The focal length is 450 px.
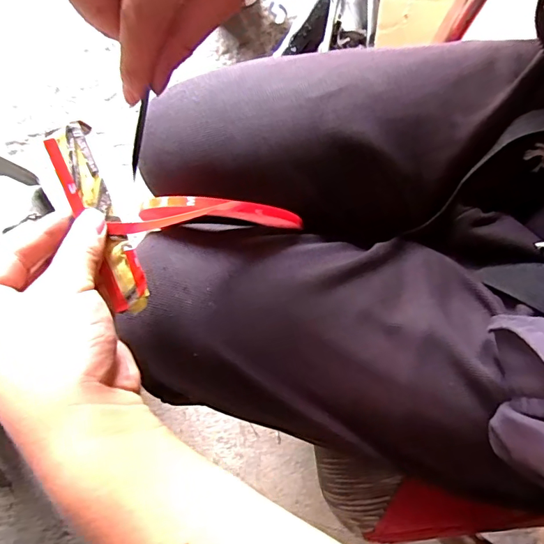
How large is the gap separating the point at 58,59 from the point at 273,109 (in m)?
0.85

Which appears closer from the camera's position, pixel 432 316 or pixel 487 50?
pixel 432 316

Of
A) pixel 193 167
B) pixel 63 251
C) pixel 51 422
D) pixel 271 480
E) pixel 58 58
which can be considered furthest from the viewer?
pixel 58 58

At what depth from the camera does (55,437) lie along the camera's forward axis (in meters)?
0.19

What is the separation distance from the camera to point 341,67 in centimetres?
34.3

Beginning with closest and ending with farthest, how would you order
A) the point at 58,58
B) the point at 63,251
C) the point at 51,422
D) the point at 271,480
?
the point at 51,422 → the point at 63,251 → the point at 271,480 → the point at 58,58

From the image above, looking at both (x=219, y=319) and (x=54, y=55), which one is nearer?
(x=219, y=319)

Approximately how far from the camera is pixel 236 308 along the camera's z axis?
0.31 metres

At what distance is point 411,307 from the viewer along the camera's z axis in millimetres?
308

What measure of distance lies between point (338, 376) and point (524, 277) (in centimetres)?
14.7

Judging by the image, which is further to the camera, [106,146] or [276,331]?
[106,146]

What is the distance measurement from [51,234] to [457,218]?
0.27 meters

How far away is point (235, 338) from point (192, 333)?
3.0 centimetres

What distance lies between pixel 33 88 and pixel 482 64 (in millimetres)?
971

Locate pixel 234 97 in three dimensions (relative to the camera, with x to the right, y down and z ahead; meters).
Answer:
(-0.028, -0.131, 0.339)

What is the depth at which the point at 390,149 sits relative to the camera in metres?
0.33

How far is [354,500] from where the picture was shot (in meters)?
0.44

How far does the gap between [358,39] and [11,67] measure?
0.75 metres

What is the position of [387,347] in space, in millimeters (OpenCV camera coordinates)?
(76, 50, 299)

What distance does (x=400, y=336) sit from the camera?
300mm

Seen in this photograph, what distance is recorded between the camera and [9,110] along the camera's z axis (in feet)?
3.27

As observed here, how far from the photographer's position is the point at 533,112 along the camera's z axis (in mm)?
321

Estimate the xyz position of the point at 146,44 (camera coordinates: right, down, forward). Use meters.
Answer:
(-0.061, -0.109, 0.218)
